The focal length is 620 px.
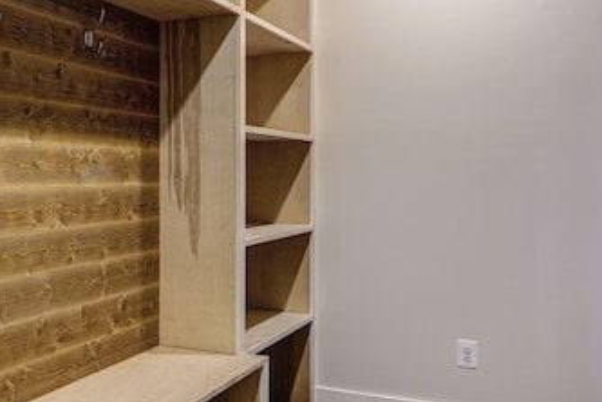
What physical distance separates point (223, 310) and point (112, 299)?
39cm

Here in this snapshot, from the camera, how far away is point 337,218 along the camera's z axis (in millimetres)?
2940

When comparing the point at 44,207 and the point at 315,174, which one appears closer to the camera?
the point at 44,207

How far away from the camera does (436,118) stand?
9.01 ft

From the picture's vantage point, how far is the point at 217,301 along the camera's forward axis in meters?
2.29

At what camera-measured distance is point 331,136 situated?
2932 millimetres

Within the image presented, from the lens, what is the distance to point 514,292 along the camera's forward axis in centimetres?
267

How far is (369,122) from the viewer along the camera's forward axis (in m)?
2.86

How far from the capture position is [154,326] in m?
2.37

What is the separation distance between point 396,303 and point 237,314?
2.92ft

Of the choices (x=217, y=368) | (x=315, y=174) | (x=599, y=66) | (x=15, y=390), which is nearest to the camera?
(x=15, y=390)

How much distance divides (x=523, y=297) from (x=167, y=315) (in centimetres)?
148

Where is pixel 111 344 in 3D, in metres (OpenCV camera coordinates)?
(-0.65, 0.49, 2.14)

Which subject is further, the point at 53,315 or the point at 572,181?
the point at 572,181

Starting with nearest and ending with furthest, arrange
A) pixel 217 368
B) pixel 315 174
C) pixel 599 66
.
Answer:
pixel 217 368 → pixel 599 66 → pixel 315 174

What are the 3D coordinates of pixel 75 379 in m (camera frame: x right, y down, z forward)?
(-0.72, 0.56, 1.97)

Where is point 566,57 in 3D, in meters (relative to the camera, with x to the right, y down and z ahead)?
(1.09, -0.59, 2.55)

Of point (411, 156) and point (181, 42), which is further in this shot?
point (411, 156)

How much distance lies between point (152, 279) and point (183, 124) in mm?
599

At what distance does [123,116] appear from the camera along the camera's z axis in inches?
85.1

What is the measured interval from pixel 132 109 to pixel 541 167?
167 cm

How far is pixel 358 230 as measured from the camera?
2904mm

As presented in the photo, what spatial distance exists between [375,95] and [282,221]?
2.46ft
